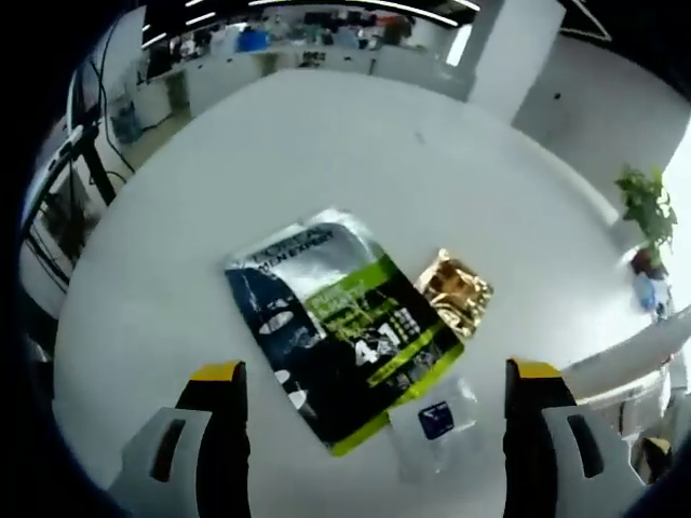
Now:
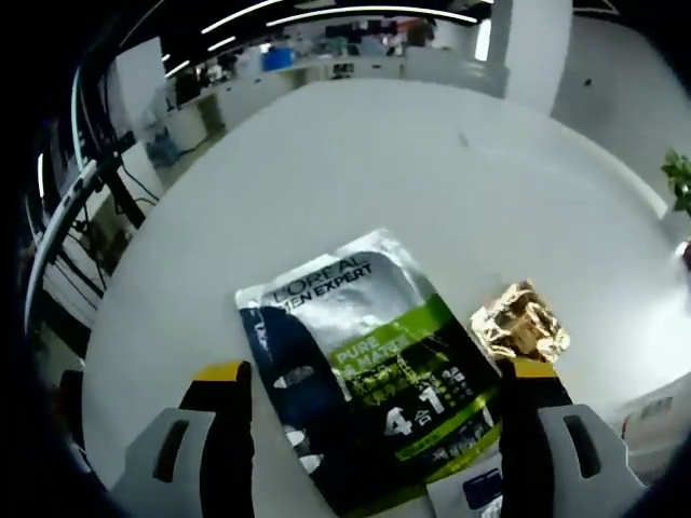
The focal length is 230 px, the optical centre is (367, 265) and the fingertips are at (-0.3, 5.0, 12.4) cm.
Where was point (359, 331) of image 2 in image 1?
[327, 281]
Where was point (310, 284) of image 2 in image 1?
[284, 247]
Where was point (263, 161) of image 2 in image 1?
[239, 142]
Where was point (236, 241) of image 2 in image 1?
[216, 213]
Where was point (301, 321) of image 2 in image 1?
[279, 276]
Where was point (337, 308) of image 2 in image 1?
[308, 265]
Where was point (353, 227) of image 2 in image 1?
[318, 203]
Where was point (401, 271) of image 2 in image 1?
[356, 237]
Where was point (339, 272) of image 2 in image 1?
[307, 238]
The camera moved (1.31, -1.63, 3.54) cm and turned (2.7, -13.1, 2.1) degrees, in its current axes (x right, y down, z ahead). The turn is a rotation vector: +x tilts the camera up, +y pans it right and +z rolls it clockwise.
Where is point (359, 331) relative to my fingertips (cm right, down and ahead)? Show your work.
Same point in image 1: (327, 281)
Lens distortion: small
With the camera's turn undone = (327, 281) rotated by (-2.7, 13.1, -2.1) degrees = (381, 292)
Disparity in y = 292 - 331 = -39 px
Pixels from centre = 292 - 265 = 27 px
Depth = (focal length × move down - pixels from centre × move ahead) / disparity = (230 × (-1.63) - 27 × 3.54) / (-39) = (-374.9 - 95.58) / (-39) = -470.48 / (-39) = 12.1 cm
Right of the camera = (x - centre x) × depth / focal length = (359 - 367) × 12.1 / 230 = -0.4 cm
Down from the camera = (y - centre y) × depth / focal length = (331 - 265) × 12.1 / 230 = 3.5 cm
Offset = (right, down, depth) - fingertips = (-0.4, 3.5, 12.1) - (-0.3, 5.0, 12.4) = (-0.1, -1.5, -0.3) cm
Between the fingers? maybe
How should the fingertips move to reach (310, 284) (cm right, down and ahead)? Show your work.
Same point in image 1: (284, 247)
Lens distortion: too large to triangulate
Depth ≈ 14.5 cm
Right of the camera = (x - centre x) × depth / focal length = (310 - 367) × 14.5 / 230 = -3.6 cm
Down from the camera = (y - centre y) × depth / focal length = (284 - 265) × 14.5 / 230 = 1.2 cm
Offset = (right, down, depth) - fingertips = (-3.6, 1.2, 14.5) - (-0.3, 5.0, 12.4) = (-3.3, -3.8, 2.1) cm
Between the fingers? no
